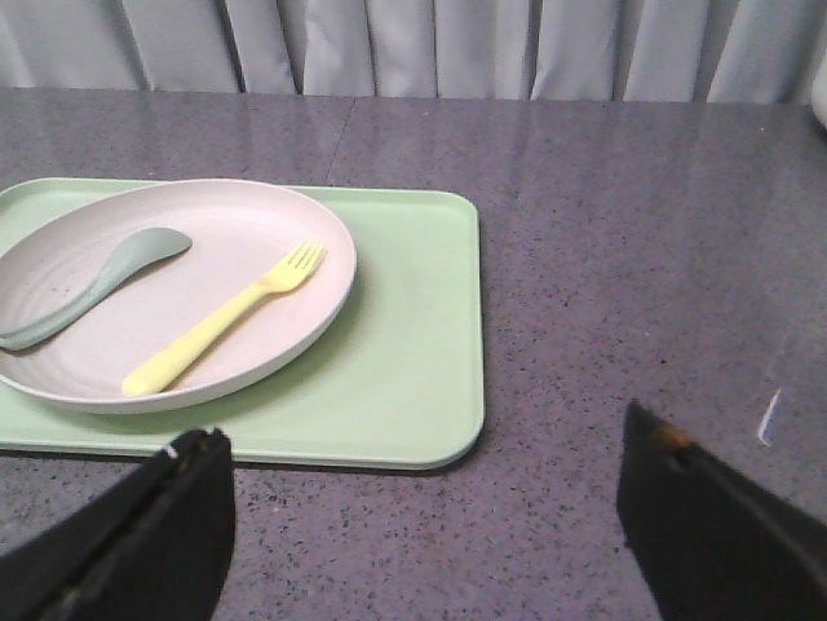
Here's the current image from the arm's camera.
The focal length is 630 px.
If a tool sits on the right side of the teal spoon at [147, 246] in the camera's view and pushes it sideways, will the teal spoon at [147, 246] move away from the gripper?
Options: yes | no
yes

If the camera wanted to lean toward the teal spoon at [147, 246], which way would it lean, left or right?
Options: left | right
left

